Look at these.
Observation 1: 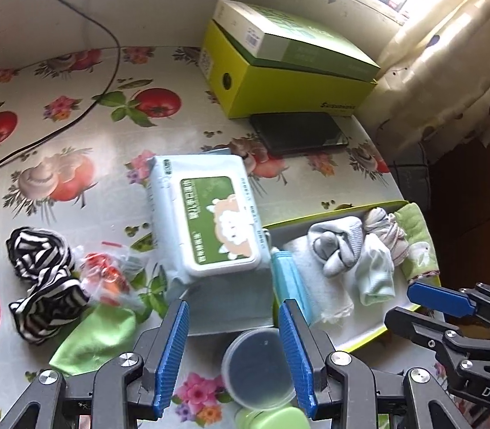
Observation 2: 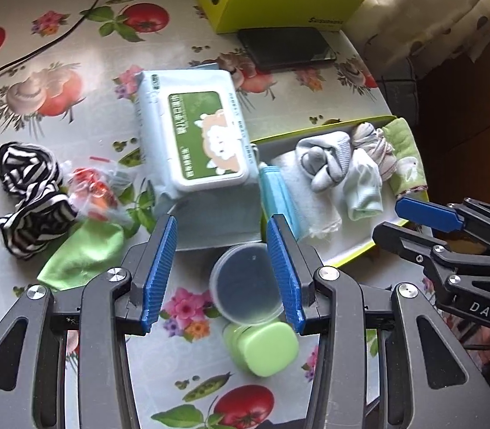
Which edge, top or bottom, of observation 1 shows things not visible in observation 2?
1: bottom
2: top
2
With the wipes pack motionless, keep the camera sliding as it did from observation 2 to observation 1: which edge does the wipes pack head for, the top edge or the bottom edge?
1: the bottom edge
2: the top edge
1
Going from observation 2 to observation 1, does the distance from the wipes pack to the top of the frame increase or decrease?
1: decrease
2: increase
2
